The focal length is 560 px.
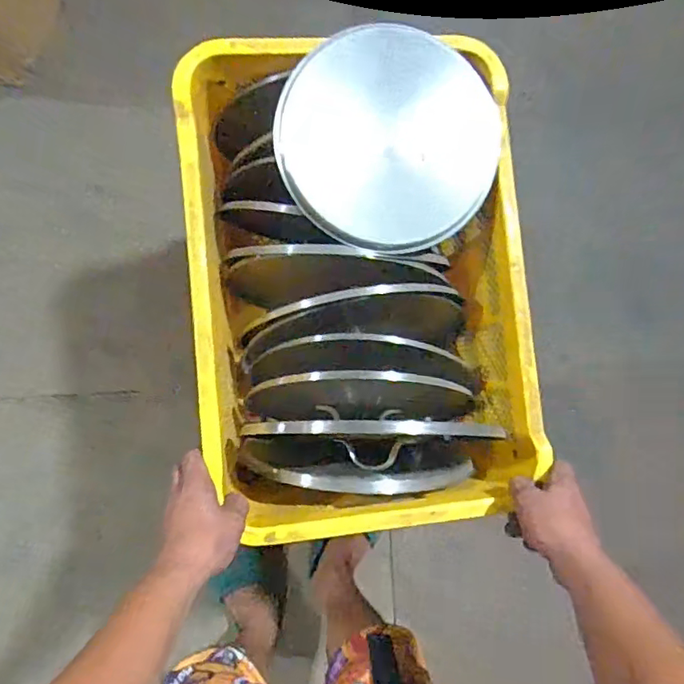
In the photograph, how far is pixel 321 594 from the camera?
3.797 feet

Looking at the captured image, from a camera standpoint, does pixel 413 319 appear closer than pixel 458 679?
Yes

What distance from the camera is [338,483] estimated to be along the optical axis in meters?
0.66

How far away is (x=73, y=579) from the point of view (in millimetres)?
1252

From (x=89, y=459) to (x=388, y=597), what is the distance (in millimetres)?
750

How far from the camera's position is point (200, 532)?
1.588 feet

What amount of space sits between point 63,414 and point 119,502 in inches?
9.69

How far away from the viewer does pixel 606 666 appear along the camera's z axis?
411mm

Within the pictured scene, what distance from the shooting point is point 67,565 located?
1.25 meters

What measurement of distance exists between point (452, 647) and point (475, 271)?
0.87 metres

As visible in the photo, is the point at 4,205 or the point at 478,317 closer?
the point at 478,317

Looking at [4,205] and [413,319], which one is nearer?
[413,319]

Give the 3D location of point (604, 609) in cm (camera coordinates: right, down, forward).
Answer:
(20.0, 20.4, 42.5)

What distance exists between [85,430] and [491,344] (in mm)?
992

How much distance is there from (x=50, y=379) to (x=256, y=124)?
86.1 centimetres

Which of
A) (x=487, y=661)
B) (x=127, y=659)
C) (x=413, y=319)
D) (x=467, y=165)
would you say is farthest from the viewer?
(x=487, y=661)

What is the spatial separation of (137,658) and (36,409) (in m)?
1.00

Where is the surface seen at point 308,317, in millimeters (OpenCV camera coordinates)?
(-41, -30, 693)

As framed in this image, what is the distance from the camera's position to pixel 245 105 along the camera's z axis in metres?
0.67

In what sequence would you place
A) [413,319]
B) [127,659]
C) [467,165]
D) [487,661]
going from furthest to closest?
[487,661] → [413,319] → [467,165] → [127,659]

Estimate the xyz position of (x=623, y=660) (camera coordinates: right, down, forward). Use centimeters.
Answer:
(20.1, 22.8, 39.8)

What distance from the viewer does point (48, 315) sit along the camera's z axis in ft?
4.01

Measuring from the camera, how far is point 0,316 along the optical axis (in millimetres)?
1182
